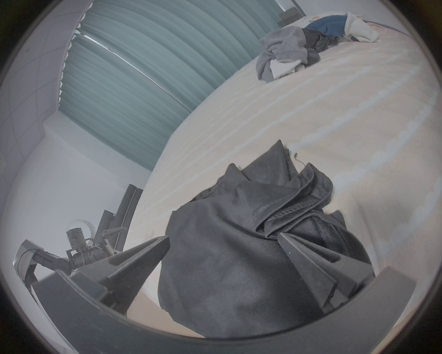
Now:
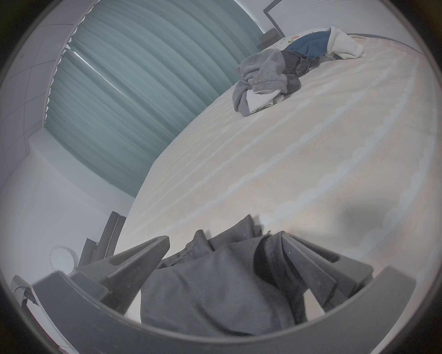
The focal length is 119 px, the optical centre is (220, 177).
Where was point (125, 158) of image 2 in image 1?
[143, 133]
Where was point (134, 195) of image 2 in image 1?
[151, 169]
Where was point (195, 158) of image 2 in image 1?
[220, 120]
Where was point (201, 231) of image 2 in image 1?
[233, 164]
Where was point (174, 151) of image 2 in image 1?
[195, 121]
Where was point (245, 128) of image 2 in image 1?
[269, 90]
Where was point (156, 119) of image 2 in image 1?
[174, 93]
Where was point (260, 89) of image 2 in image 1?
[283, 59]
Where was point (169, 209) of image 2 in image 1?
[196, 162]
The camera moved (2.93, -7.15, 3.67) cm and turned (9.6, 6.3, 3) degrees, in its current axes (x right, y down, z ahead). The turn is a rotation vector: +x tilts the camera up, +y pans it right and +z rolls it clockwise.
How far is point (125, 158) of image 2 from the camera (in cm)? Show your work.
Same point in image 1: (143, 133)
Lens distortion: too large to triangulate
Depth by eye ≈ 156.2 cm
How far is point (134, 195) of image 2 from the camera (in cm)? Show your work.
Same point in image 1: (151, 169)
Lens distortion: too large to triangulate
Depth by eye ≈ 210.0 cm
